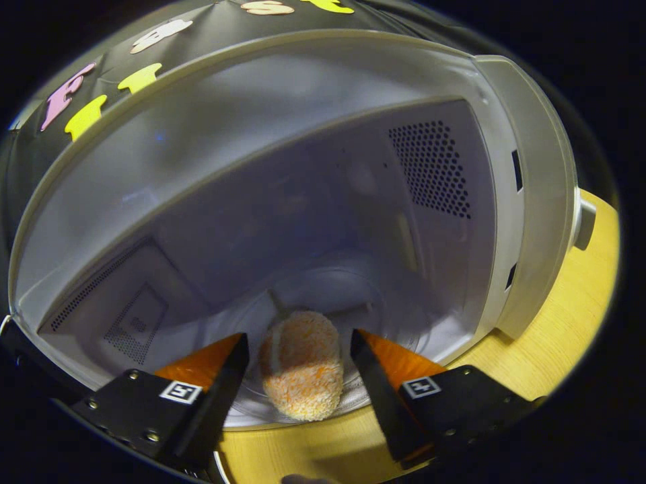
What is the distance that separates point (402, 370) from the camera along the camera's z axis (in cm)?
8.4

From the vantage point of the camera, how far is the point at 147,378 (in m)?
0.049

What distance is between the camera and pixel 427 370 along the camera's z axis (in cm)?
8.0

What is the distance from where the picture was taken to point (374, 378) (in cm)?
8.9

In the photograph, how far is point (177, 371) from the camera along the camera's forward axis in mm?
68

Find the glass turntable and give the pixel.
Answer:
(335, 296)

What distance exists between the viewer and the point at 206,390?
0.059 m

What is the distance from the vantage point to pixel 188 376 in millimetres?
66
